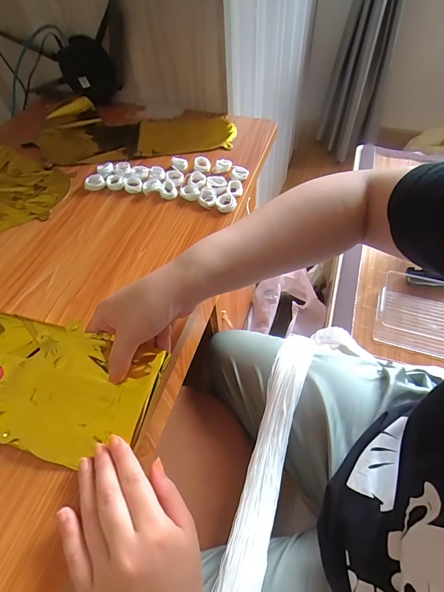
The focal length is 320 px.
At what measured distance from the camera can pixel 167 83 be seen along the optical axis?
2.068ft

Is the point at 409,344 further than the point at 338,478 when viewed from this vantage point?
Yes

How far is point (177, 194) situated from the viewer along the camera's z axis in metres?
0.491

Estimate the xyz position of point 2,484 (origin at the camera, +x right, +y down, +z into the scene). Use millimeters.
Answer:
(-191, 165, 275)

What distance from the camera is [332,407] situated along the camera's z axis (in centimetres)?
48.4

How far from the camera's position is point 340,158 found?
2.096 metres

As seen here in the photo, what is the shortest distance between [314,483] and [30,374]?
17.22 inches

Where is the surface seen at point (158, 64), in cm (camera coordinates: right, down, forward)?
(-12.3, -45.3, 61.7)

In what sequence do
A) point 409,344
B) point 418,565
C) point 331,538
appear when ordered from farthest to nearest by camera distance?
point 409,344 > point 331,538 > point 418,565

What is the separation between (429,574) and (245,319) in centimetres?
78.8

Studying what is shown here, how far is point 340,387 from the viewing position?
49.9cm

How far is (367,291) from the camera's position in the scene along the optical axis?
78.3 cm

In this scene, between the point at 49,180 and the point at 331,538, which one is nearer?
the point at 331,538

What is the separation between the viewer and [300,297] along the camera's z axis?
1.032m

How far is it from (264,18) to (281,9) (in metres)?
0.203

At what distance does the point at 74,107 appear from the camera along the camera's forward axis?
682 millimetres

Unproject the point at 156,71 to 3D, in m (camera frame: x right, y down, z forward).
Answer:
(-0.129, -0.445, 0.625)

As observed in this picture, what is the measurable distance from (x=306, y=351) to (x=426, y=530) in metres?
0.308

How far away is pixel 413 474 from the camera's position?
0.281 meters

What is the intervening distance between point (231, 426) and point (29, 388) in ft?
1.223

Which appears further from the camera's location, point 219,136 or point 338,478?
point 219,136

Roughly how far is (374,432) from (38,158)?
69.7cm

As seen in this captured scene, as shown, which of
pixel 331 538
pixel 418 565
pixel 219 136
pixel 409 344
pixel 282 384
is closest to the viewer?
pixel 418 565
